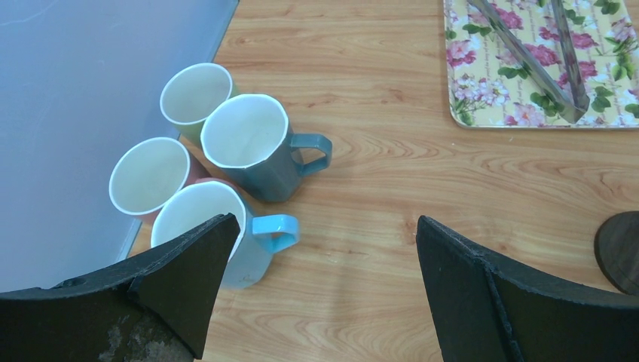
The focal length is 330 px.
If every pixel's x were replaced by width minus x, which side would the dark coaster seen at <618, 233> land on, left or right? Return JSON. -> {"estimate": "left"}
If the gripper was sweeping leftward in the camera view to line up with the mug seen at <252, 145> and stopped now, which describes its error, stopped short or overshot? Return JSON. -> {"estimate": "stopped short"}
